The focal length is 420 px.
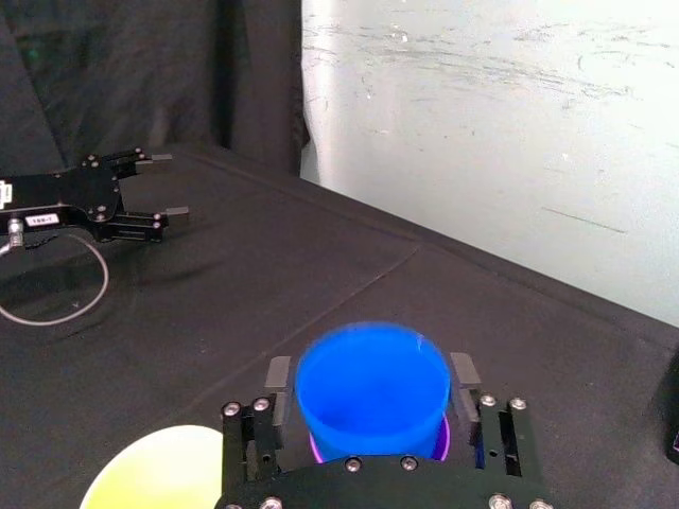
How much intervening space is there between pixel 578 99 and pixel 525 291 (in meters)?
0.341

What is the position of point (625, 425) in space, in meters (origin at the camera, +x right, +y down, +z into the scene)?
(0.192, 0.112, 0.282)

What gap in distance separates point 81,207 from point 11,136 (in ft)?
1.522

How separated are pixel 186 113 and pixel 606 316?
0.777 metres

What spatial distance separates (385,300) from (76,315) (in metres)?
0.268

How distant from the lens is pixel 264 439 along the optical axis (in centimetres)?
14.6

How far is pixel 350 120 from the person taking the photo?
91.6cm

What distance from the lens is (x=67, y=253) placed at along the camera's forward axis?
47.2 centimetres

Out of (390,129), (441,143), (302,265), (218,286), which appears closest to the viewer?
(218,286)

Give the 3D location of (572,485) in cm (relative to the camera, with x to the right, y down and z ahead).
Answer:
(13.7, 13.4, 24.8)

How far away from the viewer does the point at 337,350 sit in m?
0.205

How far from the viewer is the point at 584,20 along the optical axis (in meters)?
0.540

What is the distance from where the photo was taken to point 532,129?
0.639 metres

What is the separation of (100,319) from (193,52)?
588mm

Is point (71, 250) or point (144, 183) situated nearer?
point (71, 250)

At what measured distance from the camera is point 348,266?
0.450 m

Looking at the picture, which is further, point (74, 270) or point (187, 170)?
point (187, 170)

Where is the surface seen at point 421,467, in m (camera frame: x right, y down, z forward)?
(0.023, 0.060, 0.120)

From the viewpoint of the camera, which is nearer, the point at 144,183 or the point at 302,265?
the point at 302,265

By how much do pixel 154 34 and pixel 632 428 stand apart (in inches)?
33.52

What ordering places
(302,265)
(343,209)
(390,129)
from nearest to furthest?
(302,265), (343,209), (390,129)

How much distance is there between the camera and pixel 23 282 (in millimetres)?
426

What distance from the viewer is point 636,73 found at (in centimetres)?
52.2
